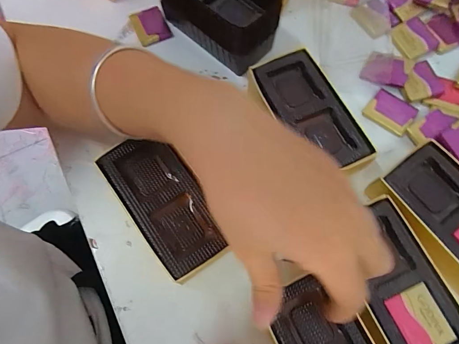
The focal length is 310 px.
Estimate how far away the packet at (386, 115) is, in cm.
27.9
